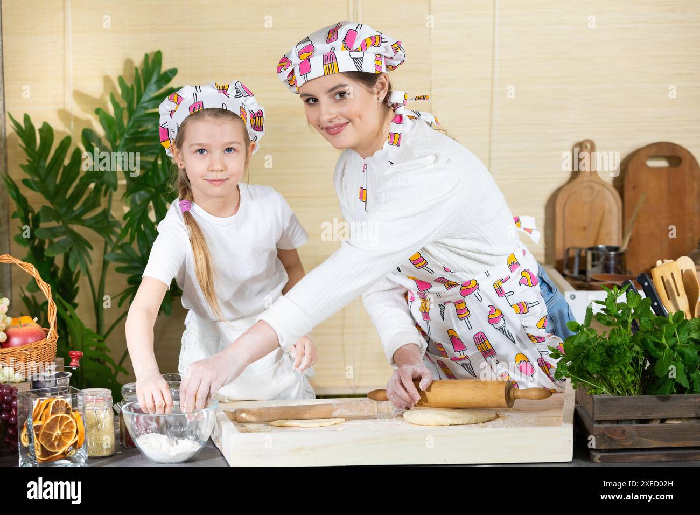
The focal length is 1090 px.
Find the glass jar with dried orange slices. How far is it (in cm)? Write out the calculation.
Pixel: (51, 427)
Endpoints: (49, 388), (55, 466)
Size in pixels = sqrt((55 - 49)^2 + (466 - 388)^2) = 78 px
Actual size ≈ 16.0 cm
Depth = focal length * actual size / size in pixels = 1090 * 16.0 / 78 = 223.6 cm
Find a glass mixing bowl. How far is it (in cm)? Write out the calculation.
Pixel: (170, 431)
Endpoints: (128, 431), (212, 429)
Size in pixels = sqrt((212 - 128)^2 + (431 - 429)^2) = 84 px
Actual size ≈ 17.5 cm
Depth = focal length * actual size / size in pixels = 1090 * 17.5 / 84 = 227.1 cm
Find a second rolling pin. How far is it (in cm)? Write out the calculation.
Pixel: (469, 394)
Endpoints: (366, 394), (550, 393)
Size in pixels = sqrt((550 - 366)^2 + (394 - 393)^2) = 184 px
Actual size ≈ 41.2 cm
Depth = focal length * actual size / size in pixels = 1090 * 41.2 / 184 = 244.1 cm
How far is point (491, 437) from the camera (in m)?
2.264
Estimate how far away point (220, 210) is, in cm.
297.2
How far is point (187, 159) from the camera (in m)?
2.893
